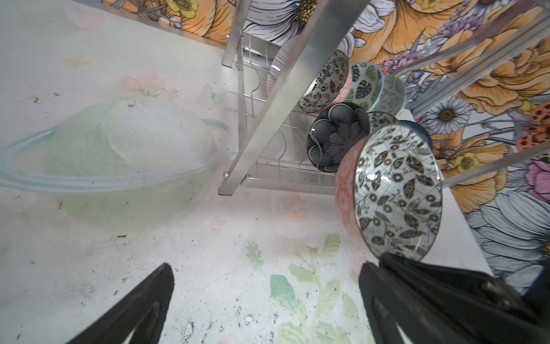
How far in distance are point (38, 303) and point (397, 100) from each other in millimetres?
604

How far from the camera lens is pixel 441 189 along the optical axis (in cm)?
19.6

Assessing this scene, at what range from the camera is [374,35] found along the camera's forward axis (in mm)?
489

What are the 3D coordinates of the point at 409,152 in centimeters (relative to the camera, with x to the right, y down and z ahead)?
(14.9, -1.3, 20.1)

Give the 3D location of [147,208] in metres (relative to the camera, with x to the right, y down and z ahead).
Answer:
(-0.152, 0.050, 0.244)

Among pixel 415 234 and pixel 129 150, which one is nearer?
pixel 415 234

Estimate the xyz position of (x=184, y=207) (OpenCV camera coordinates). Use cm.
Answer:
(-11.3, 5.3, 26.2)

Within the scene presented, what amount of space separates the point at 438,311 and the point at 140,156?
31.9 cm

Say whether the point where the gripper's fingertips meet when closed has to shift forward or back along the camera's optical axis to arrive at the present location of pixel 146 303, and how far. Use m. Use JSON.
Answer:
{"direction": "back", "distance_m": 0.022}

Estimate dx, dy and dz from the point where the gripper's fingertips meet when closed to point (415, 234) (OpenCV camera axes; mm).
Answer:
(149, 14, 100)

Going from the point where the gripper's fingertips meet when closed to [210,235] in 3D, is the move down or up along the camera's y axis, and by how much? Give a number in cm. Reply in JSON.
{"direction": "down", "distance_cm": 3.7}

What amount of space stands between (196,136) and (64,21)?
0.262 metres

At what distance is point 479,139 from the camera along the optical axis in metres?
0.606

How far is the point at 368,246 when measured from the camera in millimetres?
159

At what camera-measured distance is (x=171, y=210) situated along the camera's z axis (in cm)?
25.4

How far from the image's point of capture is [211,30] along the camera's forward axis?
1.419 ft

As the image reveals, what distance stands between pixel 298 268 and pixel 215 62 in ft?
1.291

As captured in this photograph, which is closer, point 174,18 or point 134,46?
point 134,46

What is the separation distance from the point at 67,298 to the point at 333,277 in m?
0.327

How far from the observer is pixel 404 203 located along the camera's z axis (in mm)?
209

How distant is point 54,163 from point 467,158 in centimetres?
98.8

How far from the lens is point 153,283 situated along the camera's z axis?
0.256 ft

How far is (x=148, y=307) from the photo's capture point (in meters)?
0.075

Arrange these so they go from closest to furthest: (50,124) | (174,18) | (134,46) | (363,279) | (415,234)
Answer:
1. (363,279)
2. (415,234)
3. (50,124)
4. (134,46)
5. (174,18)

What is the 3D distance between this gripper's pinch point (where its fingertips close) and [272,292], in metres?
0.202

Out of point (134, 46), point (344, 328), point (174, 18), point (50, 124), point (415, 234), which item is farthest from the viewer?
point (174, 18)

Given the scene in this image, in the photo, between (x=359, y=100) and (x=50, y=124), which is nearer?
(x=50, y=124)
